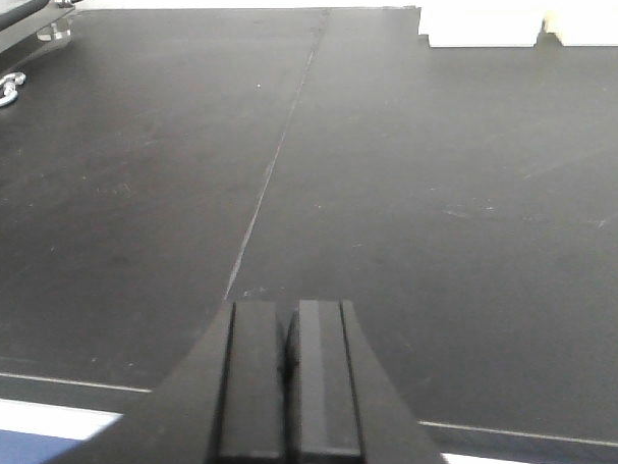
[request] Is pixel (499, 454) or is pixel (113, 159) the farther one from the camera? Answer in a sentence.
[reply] That's pixel (113, 159).
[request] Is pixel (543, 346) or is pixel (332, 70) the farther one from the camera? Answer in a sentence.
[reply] That's pixel (332, 70).
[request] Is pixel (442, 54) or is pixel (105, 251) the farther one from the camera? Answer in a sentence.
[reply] That's pixel (442, 54).
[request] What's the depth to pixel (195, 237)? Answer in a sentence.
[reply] I'd estimate 363 millimetres.
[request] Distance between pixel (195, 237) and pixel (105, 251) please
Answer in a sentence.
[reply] It's about 64 millimetres.
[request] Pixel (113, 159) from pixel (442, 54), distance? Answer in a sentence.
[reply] I'd say 414 millimetres.
